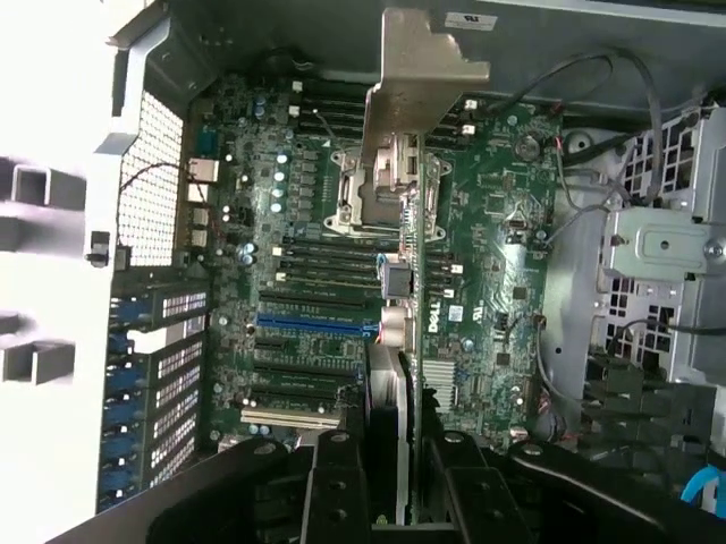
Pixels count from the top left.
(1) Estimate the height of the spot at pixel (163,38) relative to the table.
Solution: 15.1 centimeters.
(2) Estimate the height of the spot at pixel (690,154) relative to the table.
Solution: 7.8 centimeters.
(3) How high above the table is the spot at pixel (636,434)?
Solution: 9.1 centimeters.
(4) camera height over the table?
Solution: 39.8 centimeters.
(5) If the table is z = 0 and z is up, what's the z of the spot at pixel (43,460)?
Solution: 0.0 centimeters.
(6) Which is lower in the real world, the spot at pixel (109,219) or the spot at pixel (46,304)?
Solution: The spot at pixel (46,304).
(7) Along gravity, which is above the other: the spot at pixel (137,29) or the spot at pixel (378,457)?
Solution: The spot at pixel (378,457).
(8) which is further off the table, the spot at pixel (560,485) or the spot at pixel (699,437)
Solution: The spot at pixel (560,485).
